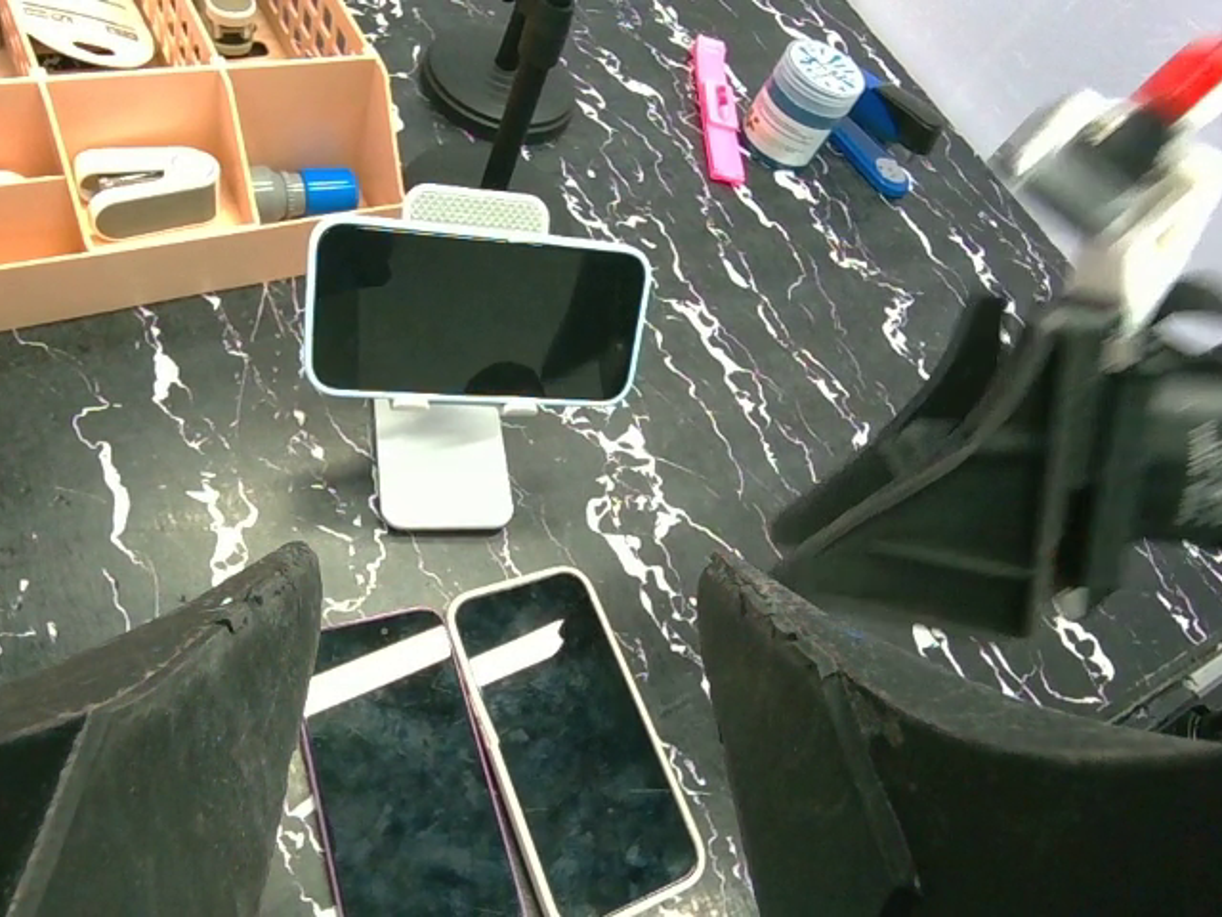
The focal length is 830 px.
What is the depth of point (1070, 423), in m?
0.22
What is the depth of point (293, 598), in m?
0.13
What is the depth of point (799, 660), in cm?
9.5
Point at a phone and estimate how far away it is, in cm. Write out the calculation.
Position in the image: (587, 784)
Edge pixels: (496, 774), (649, 718)
Size in pixels = √((649 − 496)² + (774 − 718)²) = 163 px
Physical size ≈ 7.6 cm
Depth = focal length × physical size / size in pixels = 830 × 7.6 / 163 = 38.7 cm
